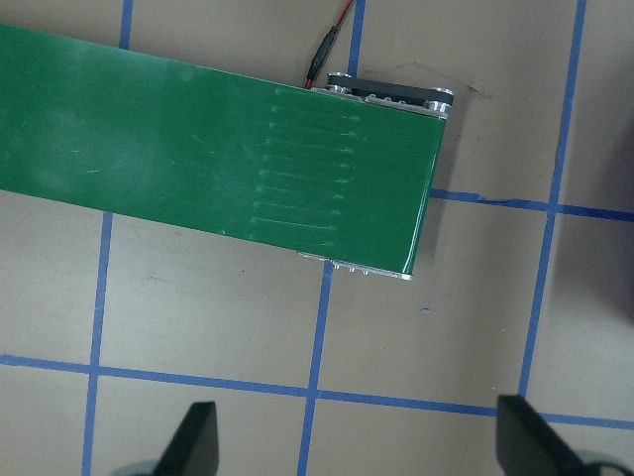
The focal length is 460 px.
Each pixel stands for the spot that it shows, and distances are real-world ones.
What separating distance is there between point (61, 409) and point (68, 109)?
33.1 cm

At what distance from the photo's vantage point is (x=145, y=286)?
1.656ft

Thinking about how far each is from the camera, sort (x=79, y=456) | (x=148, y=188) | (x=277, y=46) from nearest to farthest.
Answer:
(x=148, y=188) < (x=277, y=46) < (x=79, y=456)

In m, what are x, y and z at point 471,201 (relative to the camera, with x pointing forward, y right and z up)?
(0.506, 0.164, 0.037)

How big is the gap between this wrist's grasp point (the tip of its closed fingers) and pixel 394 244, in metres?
0.29

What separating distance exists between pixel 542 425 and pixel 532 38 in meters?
0.48

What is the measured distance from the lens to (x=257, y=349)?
1.686 ft

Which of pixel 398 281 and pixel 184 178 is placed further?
pixel 398 281

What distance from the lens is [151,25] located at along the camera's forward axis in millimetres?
482

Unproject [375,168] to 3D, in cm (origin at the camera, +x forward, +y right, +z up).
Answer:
(43.0, 5.0, 6.3)

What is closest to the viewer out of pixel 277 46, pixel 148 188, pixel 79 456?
pixel 148 188

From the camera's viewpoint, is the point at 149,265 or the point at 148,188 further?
the point at 149,265

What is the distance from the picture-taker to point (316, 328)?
1.684 feet

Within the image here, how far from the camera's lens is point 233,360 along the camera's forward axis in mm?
514

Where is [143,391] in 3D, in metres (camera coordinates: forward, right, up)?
(0.515, -0.202, -0.176)

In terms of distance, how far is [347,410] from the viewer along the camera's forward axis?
52.2cm

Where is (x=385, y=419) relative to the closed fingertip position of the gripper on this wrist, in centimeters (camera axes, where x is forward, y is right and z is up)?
(36.5, 6.1, -15.2)

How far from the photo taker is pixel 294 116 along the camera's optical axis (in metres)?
0.42

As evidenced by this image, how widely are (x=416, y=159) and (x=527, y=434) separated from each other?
33.4 centimetres

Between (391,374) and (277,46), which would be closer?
(277,46)

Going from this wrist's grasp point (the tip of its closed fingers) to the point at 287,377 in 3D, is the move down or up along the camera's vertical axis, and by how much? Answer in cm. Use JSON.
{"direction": "down", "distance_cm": 10.1}

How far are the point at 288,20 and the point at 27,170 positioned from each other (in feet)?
0.97

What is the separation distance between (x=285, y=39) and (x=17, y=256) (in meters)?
0.38

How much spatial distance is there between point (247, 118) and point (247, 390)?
0.30 m

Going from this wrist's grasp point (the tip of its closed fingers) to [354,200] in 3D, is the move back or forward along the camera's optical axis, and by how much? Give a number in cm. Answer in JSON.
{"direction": "forward", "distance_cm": 27.2}

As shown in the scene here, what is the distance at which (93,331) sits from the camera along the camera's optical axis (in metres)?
0.51

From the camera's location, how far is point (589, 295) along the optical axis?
51.8cm
